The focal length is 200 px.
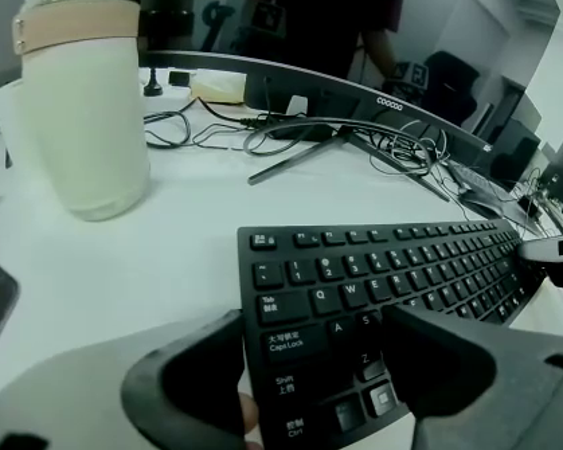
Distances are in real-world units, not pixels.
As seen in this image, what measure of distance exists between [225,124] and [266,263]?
290mm

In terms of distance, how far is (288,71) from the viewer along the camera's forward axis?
179 mm

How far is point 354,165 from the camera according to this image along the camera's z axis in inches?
11.35

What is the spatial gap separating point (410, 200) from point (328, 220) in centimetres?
15.3

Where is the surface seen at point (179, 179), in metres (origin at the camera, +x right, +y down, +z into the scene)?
(-0.104, -0.045, 0.196)

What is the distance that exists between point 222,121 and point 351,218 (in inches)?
10.65

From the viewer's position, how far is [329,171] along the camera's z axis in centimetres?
26.1

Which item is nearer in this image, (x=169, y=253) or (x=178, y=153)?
(x=169, y=253)

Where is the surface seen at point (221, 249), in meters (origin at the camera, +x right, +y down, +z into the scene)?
(-0.044, 0.018, 0.148)

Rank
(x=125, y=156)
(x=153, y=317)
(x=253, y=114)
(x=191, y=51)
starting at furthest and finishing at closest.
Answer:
(x=253, y=114)
(x=191, y=51)
(x=125, y=156)
(x=153, y=317)

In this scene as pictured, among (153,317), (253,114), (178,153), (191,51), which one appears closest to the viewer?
(153,317)

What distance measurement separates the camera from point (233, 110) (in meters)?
0.363

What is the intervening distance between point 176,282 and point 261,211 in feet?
0.303

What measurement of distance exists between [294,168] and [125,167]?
17.9 cm

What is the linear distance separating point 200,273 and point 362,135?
1.433ft

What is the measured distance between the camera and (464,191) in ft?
0.974

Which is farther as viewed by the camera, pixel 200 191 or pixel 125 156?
pixel 200 191

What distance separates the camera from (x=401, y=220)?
214 millimetres

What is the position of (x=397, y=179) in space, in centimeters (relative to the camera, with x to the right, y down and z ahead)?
(18.6, -7.4, 29.1)

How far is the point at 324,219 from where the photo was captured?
19.2cm

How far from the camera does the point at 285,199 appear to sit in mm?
203

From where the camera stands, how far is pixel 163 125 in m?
0.279

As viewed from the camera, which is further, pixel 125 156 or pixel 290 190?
pixel 290 190
